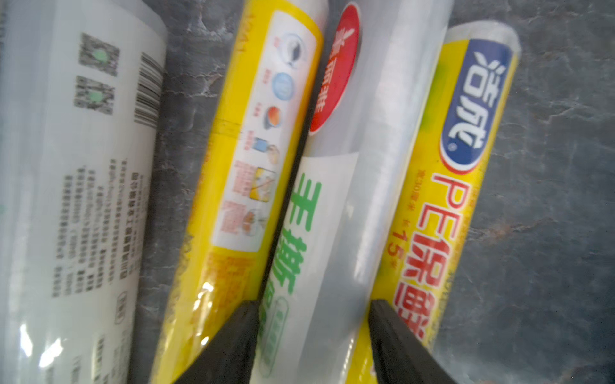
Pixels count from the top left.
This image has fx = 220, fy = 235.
For this photo, is pixel (456, 122) or pixel (537, 238) closer to the camera?
Answer: pixel (456, 122)
Pixel (504, 99) — depth? (Unit: m)
Answer: 0.097
Give the range difference of pixel (555, 214) relative to pixel (367, 99). (Unit: m)
Answer: 0.061
What is the depth value of pixel (105, 329)? (Unit: m)
Answer: 0.093
